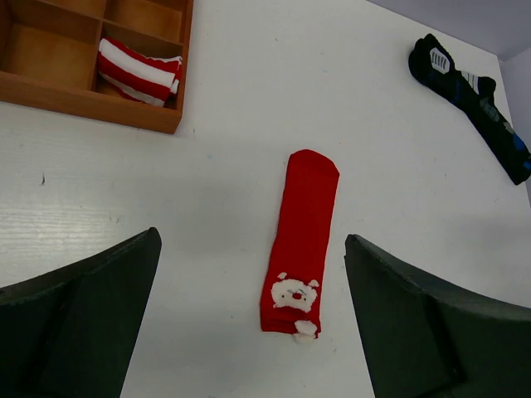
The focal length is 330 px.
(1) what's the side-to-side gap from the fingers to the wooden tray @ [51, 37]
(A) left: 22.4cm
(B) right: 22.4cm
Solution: A
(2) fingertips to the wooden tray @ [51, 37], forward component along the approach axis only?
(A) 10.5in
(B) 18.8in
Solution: A
